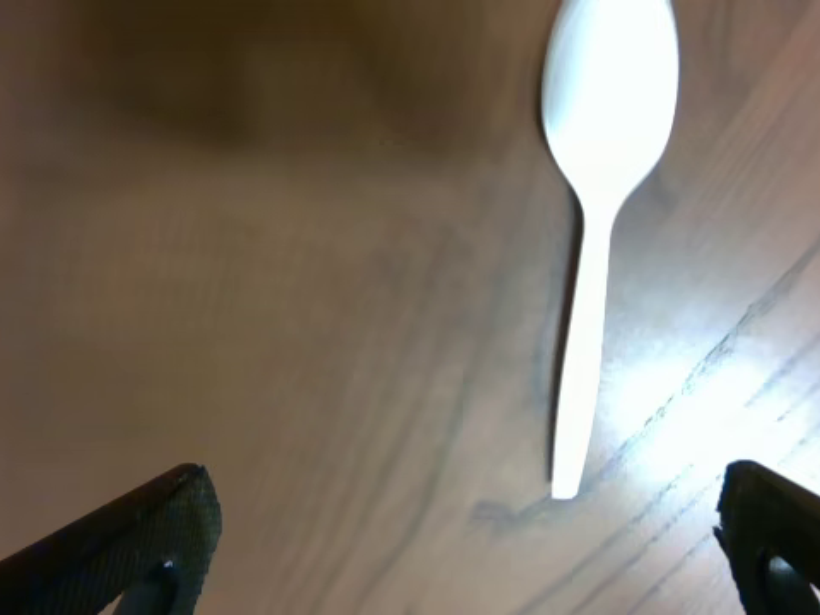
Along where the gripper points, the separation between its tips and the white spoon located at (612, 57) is 3 in.
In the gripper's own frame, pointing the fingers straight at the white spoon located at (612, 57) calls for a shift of 2 in right and 3 in up.
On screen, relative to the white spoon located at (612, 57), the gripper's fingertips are lower.
